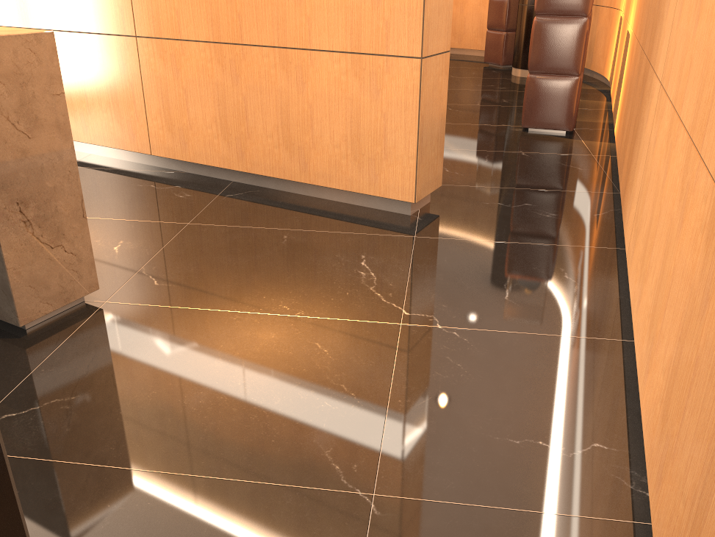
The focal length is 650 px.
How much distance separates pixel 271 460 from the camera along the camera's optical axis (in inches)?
79.0

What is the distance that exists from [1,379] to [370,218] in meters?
2.20

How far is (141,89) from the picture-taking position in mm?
4640

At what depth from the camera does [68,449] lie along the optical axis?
6.72ft

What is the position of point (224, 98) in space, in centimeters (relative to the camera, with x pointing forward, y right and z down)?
(430, -88, -112)

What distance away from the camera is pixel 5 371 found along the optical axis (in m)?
2.44

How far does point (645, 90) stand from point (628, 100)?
1171 millimetres

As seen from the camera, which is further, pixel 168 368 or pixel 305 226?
pixel 305 226

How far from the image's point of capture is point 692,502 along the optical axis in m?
1.29

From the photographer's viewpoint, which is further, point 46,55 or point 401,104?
point 401,104

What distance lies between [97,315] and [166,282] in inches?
15.4

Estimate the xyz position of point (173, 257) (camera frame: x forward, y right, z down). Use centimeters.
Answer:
(339, -96, -6)

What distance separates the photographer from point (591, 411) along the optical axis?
2236 millimetres

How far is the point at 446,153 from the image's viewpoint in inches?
210

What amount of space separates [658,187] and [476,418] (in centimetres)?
110

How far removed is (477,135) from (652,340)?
4121 millimetres

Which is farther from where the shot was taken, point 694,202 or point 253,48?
point 253,48

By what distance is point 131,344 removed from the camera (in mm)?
2615

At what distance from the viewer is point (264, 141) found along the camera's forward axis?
14.0 feet

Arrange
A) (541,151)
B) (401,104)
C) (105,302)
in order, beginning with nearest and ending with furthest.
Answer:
1. (105,302)
2. (401,104)
3. (541,151)

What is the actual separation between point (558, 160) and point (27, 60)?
12.9 feet

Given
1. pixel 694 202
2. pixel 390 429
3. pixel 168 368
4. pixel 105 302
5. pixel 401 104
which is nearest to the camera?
pixel 694 202

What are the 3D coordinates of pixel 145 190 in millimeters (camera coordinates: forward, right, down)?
(4408, -1429, -529)
